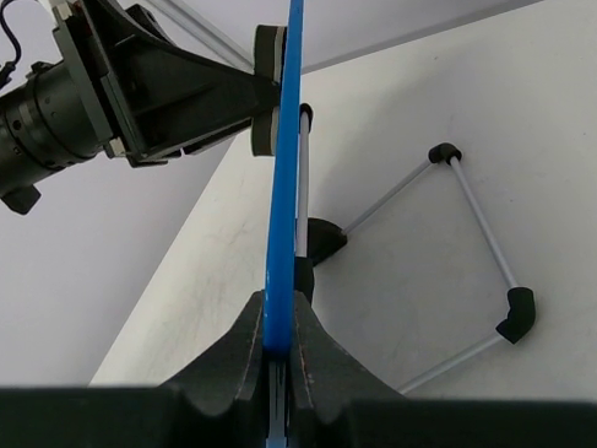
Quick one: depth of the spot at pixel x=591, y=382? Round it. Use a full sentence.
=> The camera is separated from the spot at pixel x=591, y=382 by 18 cm.
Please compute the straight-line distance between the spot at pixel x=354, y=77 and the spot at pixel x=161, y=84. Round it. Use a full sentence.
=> A string stretched from the spot at pixel x=354, y=77 to the spot at pixel x=161, y=84 would measure 31 cm.
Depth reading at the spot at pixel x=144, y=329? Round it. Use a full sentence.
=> The spot at pixel x=144, y=329 lies at roughly 70 cm from the camera.
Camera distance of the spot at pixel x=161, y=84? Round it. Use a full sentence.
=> The spot at pixel x=161, y=84 lies at roughly 27 cm from the camera.
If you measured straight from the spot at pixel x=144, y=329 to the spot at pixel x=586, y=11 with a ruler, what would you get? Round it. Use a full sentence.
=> The actual distance between the spot at pixel x=144, y=329 and the spot at pixel x=586, y=11 is close to 63 cm.
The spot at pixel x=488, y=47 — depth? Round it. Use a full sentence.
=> The scene depth at the spot at pixel x=488, y=47 is 36 cm.
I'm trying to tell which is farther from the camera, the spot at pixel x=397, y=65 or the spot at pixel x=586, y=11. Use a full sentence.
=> Of the spot at pixel x=397, y=65 and the spot at pixel x=586, y=11, the camera is farther from the spot at pixel x=397, y=65.
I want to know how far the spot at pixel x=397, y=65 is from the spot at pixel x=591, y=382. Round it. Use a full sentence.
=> A string stretched from the spot at pixel x=397, y=65 to the spot at pixel x=591, y=382 would measure 35 cm.
